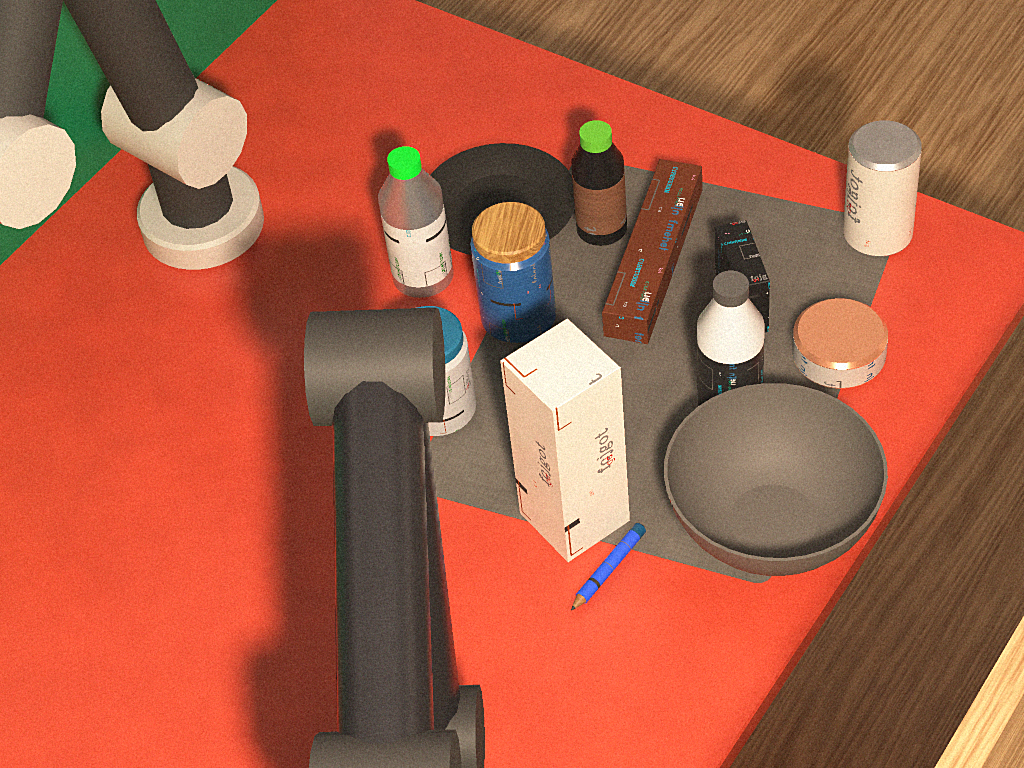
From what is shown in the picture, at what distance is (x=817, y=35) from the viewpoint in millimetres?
3152

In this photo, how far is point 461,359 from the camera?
5.937 ft

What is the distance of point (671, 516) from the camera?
5.891 ft

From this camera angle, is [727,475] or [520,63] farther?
[520,63]

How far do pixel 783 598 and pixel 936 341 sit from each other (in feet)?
1.041

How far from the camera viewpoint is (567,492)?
170.1 centimetres

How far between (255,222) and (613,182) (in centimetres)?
35.9

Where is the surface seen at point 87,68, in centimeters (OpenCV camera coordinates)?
(-42.1, -31.3, 204.9)

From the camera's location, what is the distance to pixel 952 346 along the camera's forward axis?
1.892 metres

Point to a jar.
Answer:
[513, 272]

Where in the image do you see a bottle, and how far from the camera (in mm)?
(415, 226), 1907 mm

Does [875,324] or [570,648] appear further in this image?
[875,324]

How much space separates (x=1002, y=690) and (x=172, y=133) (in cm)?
107.5

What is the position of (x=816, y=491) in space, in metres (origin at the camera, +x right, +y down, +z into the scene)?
(0.264, 0.093, 1.792)

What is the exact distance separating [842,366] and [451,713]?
56.7cm

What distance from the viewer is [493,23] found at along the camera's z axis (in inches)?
127.10

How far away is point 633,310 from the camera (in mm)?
1902

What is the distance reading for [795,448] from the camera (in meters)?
1.804

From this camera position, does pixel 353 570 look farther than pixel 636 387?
No
